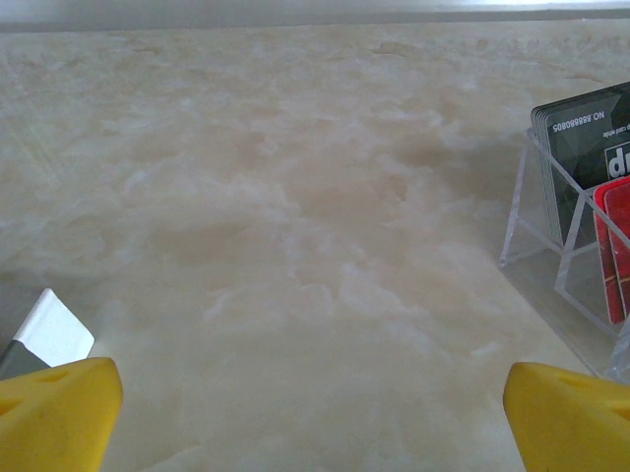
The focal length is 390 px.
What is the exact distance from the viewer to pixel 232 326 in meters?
0.169

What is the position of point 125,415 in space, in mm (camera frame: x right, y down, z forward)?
(-69, 67, 145)

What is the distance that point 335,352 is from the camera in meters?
0.161

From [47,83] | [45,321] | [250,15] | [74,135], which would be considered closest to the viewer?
[45,321]

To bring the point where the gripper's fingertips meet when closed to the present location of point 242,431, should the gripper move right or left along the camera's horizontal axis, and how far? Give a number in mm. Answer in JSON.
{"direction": "left", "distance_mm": 25}

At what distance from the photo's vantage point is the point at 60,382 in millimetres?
77

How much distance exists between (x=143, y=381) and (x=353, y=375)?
0.276 feet

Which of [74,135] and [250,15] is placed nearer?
[74,135]

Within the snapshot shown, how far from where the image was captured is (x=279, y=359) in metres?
0.160

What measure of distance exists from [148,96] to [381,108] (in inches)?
6.88

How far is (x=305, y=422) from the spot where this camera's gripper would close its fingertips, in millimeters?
61

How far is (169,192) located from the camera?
22.3 cm

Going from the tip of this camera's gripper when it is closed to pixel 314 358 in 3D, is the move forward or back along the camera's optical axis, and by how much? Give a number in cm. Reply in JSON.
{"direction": "forward", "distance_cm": 6.6}

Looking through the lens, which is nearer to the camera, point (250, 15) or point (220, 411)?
point (220, 411)

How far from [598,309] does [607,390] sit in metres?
0.097

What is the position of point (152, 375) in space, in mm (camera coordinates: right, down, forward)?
(-63, 55, 155)

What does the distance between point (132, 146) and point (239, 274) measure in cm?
13.0

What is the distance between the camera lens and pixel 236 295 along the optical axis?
17.9cm

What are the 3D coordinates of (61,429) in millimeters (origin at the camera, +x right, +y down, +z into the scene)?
(-48, 37, 74)

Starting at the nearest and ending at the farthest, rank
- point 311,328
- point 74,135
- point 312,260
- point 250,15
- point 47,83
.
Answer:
point 311,328
point 312,260
point 74,135
point 47,83
point 250,15

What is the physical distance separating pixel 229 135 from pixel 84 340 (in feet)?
0.512

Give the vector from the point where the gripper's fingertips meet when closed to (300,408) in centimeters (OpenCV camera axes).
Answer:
(-0.4, 3.0, 5.3)

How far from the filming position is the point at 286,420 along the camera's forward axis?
0.144 meters

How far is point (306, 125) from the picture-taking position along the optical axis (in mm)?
266

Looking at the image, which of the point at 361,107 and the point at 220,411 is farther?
the point at 361,107

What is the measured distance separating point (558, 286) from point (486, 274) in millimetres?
31

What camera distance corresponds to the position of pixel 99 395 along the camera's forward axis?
8.7 centimetres
